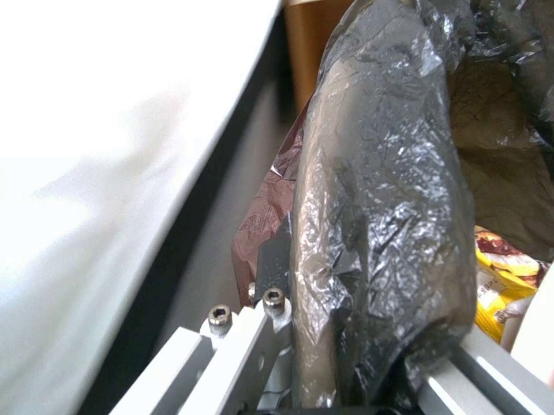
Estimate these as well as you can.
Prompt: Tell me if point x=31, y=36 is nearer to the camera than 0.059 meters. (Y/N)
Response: N.

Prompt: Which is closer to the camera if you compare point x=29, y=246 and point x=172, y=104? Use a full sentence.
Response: Depth-wise, of point x=29, y=246 and point x=172, y=104, the nearer is point x=29, y=246.

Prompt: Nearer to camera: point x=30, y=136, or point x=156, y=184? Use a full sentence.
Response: Weighing point x=30, y=136 against point x=156, y=184 for camera distance, the nearer is point x=30, y=136.

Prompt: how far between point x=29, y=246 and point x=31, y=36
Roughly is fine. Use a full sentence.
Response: The distance separating point x=29, y=246 and point x=31, y=36 is roughly 0.07 meters.

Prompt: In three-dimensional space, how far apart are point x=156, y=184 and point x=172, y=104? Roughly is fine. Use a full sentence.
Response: The distance from point x=156, y=184 to point x=172, y=104 is 0.04 meters.

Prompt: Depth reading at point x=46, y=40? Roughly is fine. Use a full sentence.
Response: The estimated depth of point x=46, y=40 from the camera is 0.13 meters.

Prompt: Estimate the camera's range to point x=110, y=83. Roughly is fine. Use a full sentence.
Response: By my estimate, point x=110, y=83 is 0.16 meters from the camera.

